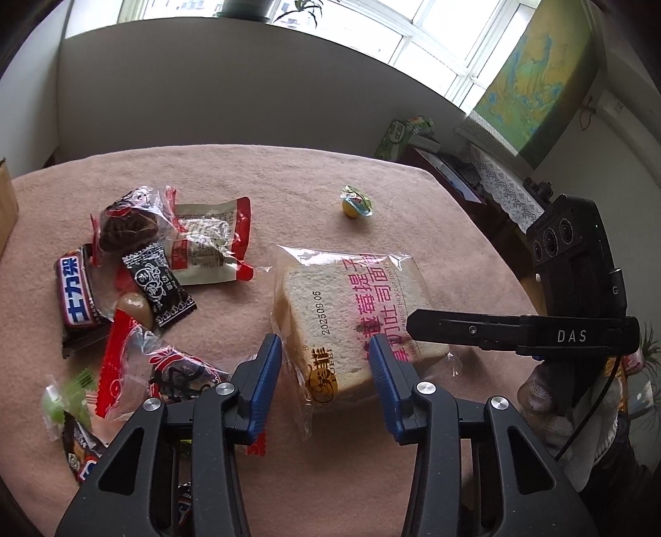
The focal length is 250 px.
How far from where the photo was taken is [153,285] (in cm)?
12.2

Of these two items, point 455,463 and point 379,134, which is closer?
point 455,463

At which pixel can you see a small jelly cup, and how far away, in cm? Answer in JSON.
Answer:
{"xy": [355, 203], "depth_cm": 24.4}

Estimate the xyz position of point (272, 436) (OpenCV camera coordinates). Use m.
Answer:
(-0.028, 0.084, 0.110)

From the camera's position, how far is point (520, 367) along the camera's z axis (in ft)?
0.692

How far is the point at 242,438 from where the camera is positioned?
6.3 cm

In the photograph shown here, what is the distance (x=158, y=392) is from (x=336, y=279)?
0.106 meters

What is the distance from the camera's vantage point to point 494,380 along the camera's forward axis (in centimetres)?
18.7

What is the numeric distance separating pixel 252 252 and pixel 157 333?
92 millimetres

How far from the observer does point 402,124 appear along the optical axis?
76.9 centimetres

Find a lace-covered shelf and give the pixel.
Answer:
(488,174)

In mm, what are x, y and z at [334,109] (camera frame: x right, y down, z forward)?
(28, -525, 685)

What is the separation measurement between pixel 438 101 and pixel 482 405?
1.102 meters

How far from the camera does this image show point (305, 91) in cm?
59.9

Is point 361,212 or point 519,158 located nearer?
point 361,212

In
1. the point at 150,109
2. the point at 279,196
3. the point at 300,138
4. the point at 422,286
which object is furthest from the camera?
the point at 300,138

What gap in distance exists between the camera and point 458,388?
6.66 inches

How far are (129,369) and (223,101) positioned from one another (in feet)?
2.271

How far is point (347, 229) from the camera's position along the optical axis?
0.795ft
